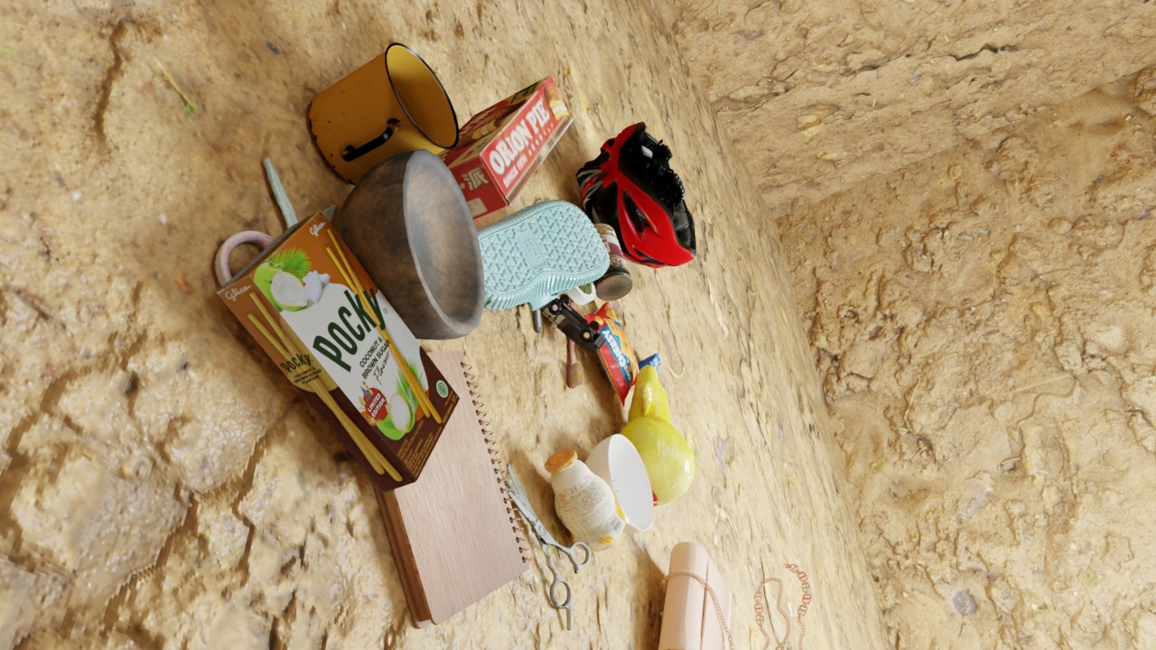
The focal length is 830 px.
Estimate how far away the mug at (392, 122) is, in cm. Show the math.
Endpoints: (318, 147), (442, 84)
Physical span ~ 12.4 cm
Span in the image = sqrt((442 - 318)**2 + (147 - 84)**2) = 139 px
Depth = focal length * physical span / span in the image = 830 * 12.4 / 139 = 74.0 cm
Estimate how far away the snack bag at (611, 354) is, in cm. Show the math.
Endpoints: (587, 314), (626, 404)
Physical span ~ 13.6 cm
Span in the image = sqrt((626 - 587)**2 + (404 - 314)**2) = 98 px
Depth = focal length * physical span / span in the image = 830 * 13.6 / 98 = 115.2 cm
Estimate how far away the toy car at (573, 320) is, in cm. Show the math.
Endpoints: (550, 301), (598, 349)
Physical span ~ 8.4 cm
Span in the image = sqrt((598 - 550)**2 + (349 - 301)**2) = 68 px
Depth = focal length * physical span / span in the image = 830 * 8.4 / 68 = 102.5 cm
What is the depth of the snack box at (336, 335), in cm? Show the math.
Endpoints: (233, 234), (426, 463)
Physical span ~ 22.0 cm
Span in the image = sqrt((426 - 233)**2 + (463 - 234)**2) = 299 px
Depth = focal length * physical span / span in the image = 830 * 22.0 / 299 = 61.1 cm
